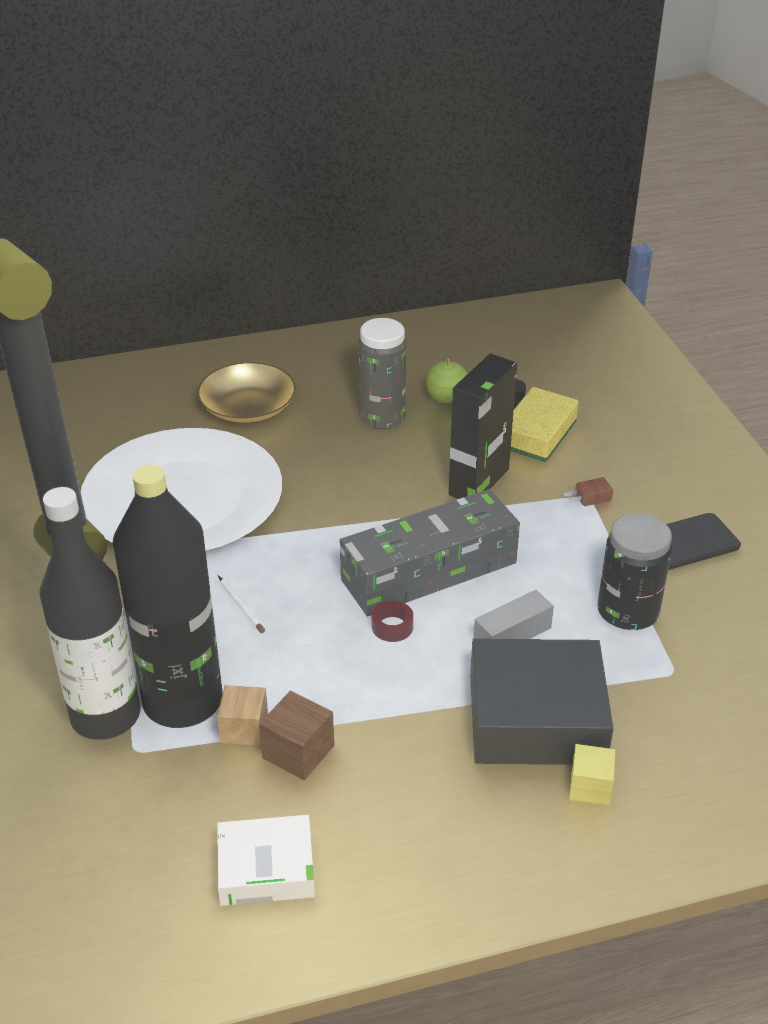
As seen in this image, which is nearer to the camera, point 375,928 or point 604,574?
point 375,928

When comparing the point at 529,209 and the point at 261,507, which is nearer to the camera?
the point at 261,507

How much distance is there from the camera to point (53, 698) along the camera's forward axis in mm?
1404

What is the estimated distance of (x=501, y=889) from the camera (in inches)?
48.04

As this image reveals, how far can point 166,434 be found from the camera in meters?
1.744

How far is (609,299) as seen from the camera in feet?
6.712

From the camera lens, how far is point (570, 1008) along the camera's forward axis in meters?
2.078

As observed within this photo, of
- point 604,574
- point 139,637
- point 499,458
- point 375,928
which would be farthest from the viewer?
point 499,458

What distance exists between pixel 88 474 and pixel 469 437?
1.640 feet

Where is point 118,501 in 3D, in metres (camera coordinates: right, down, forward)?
(-0.341, -0.013, 1.651)

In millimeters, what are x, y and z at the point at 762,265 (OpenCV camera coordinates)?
(1154, -752, 3919)

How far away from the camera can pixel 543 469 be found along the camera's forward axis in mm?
1712

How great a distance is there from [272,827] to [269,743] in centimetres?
10.3

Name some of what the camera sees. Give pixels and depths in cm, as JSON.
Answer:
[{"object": "pen", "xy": [241, 605], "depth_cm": 150.5}, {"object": "charger", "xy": [591, 492], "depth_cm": 164.2}]

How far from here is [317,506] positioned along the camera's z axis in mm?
1654

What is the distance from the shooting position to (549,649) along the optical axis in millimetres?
1378

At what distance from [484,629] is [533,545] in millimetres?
198

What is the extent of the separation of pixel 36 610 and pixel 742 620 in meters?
0.825
